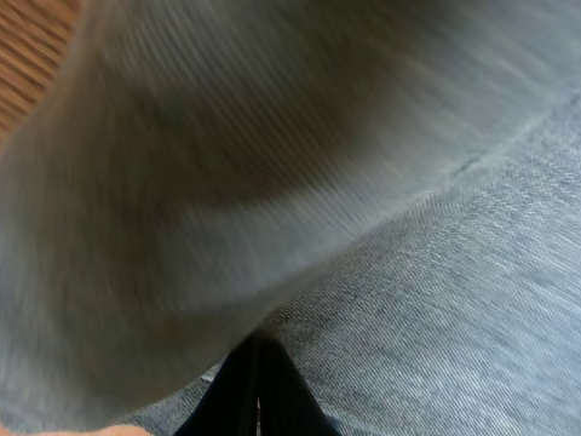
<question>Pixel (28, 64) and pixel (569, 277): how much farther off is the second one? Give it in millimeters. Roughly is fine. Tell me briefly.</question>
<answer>Roughly 25mm.</answer>
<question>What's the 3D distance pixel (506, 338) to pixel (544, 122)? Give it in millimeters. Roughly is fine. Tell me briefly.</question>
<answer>The distance is about 55mm.</answer>
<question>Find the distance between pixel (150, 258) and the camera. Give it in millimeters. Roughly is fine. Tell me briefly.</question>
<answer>The depth is 92mm.</answer>
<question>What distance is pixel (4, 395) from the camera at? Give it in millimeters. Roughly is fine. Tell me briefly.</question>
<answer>Somewhere near 107mm.</answer>
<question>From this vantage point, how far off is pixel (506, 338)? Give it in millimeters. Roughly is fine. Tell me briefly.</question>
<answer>About 105mm.</answer>
